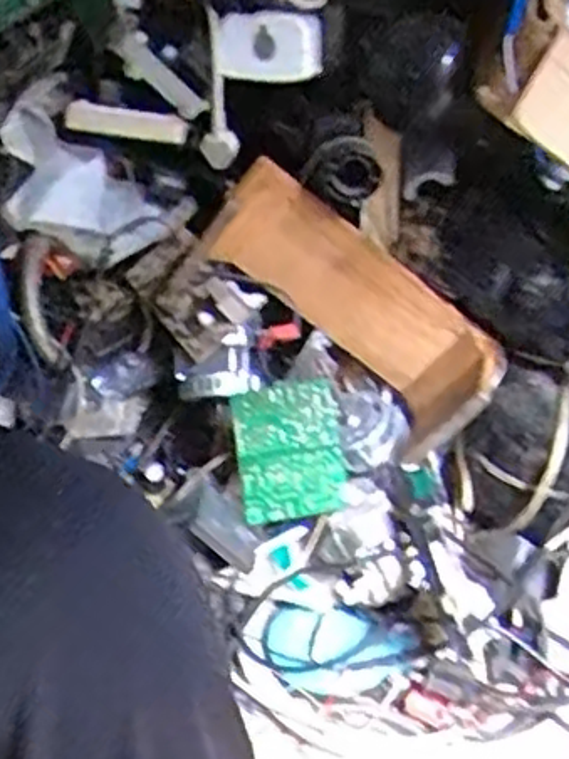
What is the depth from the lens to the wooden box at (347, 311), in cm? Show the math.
Edges: (236, 183), (473, 418)
Actual size parallel to the image plane: about 31.8 cm
Size in pixels = sqrt((473 - 236)^2 + (418 - 183)^2) = 334 px
Focal length: about 940 px
Depth = focal length * actual size / size in pixels = 940 * 31.8 / 334 = 89.5 cm
